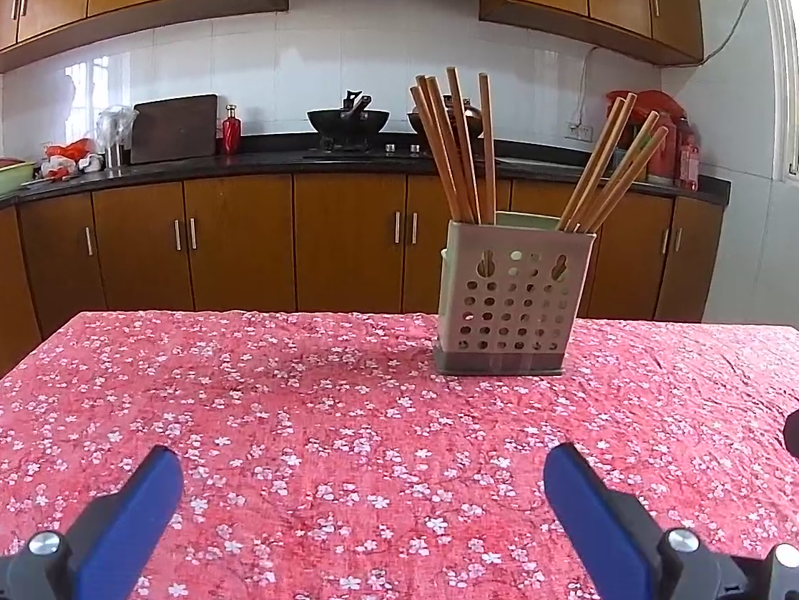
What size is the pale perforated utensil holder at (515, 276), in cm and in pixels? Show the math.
True span: about 15.5 cm
Edges: (508, 374), (521, 213)
Span in the image = sqrt((521 - 508)^2 + (374 - 213)^2) = 162 px
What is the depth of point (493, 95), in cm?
183.0
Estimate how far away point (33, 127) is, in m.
1.670
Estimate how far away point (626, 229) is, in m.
1.536
